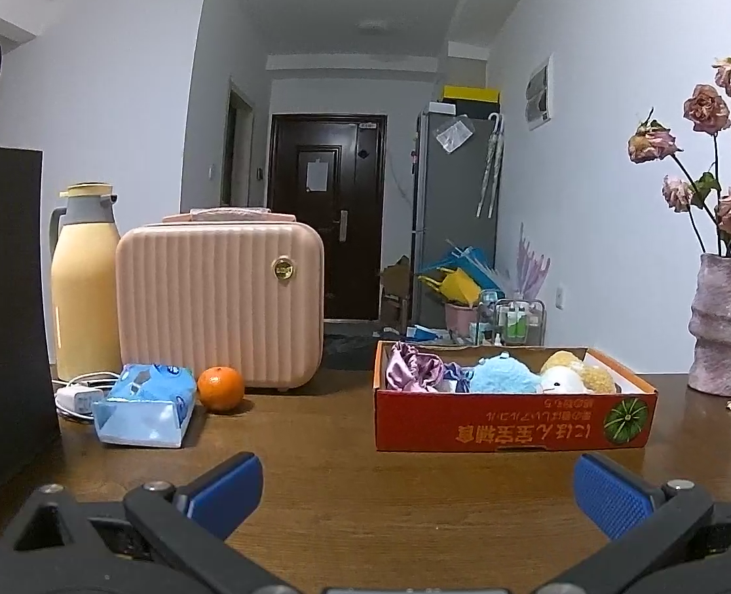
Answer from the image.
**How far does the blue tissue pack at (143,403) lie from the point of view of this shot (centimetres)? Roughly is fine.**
48 cm

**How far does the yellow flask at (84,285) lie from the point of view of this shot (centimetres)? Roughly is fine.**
65 cm

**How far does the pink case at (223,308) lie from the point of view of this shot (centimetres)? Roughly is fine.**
65 cm

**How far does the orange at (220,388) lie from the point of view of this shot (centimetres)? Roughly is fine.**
59 cm

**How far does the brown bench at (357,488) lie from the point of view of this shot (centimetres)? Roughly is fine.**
42 cm

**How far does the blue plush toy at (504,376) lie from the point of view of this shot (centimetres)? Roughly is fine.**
55 cm

